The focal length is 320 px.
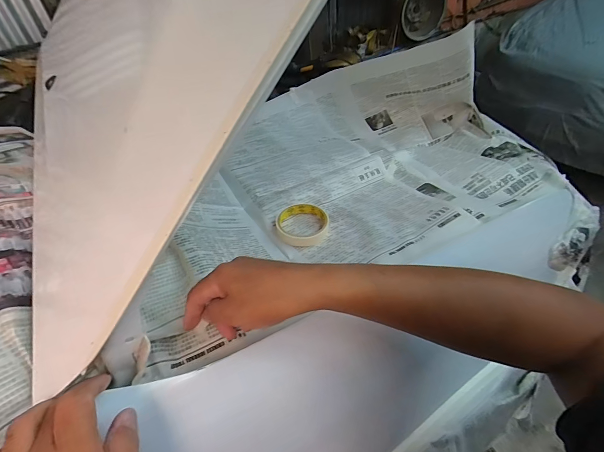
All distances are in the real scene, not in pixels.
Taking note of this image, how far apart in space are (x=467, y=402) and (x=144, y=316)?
1.507ft

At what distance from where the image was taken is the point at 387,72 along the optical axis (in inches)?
30.34

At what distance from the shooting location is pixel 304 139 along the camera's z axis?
0.75 meters

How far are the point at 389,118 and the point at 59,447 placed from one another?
2.804 ft

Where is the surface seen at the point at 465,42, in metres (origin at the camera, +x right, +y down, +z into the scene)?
(0.342, -0.383, 0.668)

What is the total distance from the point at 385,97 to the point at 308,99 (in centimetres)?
19.9

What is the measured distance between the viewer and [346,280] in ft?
0.91

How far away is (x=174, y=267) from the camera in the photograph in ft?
1.28

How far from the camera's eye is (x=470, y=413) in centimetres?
46.9

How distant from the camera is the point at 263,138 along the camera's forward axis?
734 millimetres

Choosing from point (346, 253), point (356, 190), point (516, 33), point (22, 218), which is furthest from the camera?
point (516, 33)

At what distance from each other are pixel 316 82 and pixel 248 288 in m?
0.67

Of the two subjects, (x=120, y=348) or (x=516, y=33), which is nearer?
(x=120, y=348)

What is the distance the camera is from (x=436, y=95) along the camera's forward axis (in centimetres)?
78.2

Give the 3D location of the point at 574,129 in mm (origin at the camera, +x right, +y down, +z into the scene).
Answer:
(1649, -587, 1940)

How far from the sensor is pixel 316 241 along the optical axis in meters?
0.52

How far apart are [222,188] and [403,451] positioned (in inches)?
19.88

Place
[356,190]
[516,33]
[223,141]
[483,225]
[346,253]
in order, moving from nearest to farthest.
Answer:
[223,141], [346,253], [483,225], [356,190], [516,33]

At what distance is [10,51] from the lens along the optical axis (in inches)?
63.78

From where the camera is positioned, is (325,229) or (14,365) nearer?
(14,365)

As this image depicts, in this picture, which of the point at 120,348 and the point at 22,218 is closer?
the point at 120,348

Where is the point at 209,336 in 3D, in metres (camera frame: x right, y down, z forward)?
(-0.103, 0.122, 0.355)

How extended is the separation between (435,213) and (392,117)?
14.98 inches
